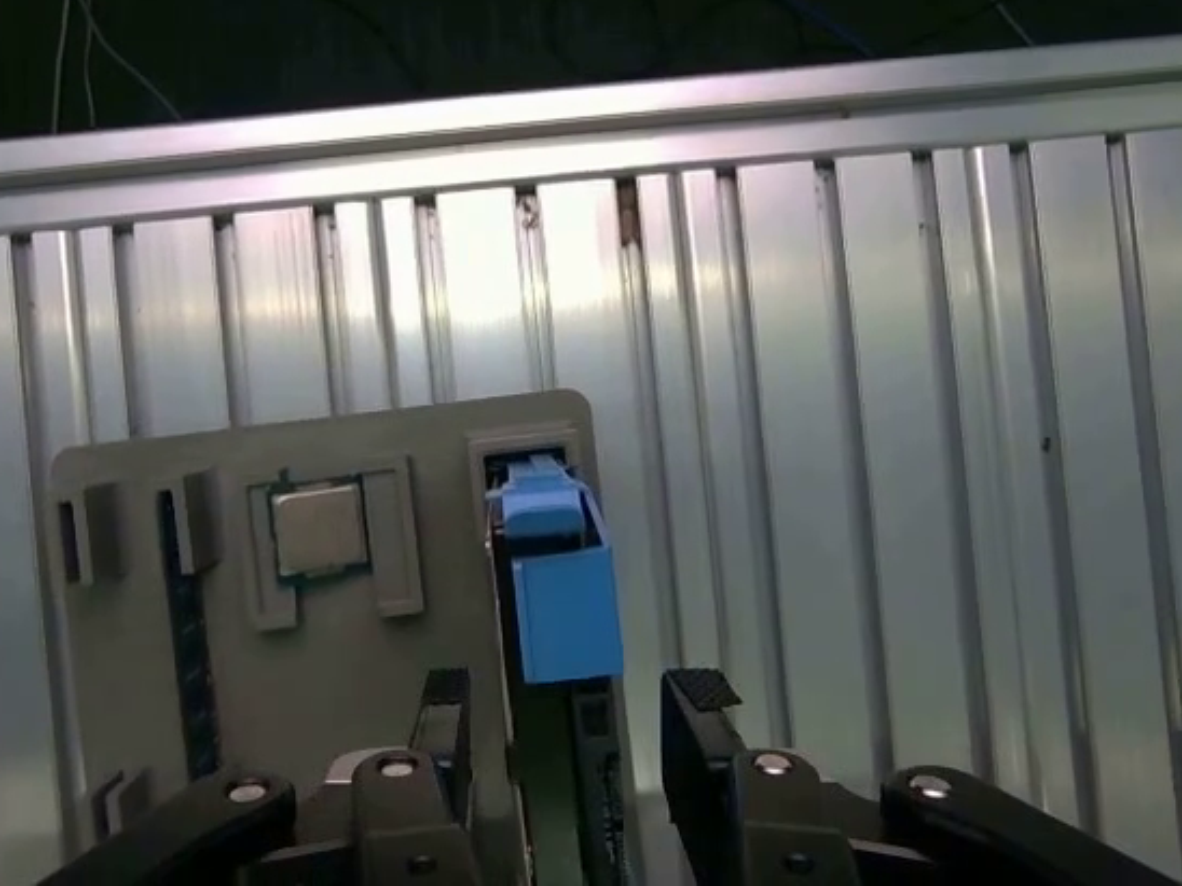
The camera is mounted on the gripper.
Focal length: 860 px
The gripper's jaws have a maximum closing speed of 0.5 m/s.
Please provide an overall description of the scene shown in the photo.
A grey board holding several components, including a square metallic chip and a bright blue part, rests on a grooved metal surface. The two black jaws of a gripper extend into view from the bottom. The area beyond the metal surface is dark, with a few thin wires visible.
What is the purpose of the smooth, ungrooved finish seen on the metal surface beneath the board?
The metal surface is not smooth and ungrooved; it has long parallel grooves running across it.
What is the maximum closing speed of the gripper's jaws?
0.5 m/s
How far is the square processor chip at pixel (322, 531) from me, looking through this camera in cm?
31.5
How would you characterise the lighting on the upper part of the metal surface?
Bright, with strong reflective glare
What's the depth of the object at pixel (561, 596) in this frame in cm?
17.7
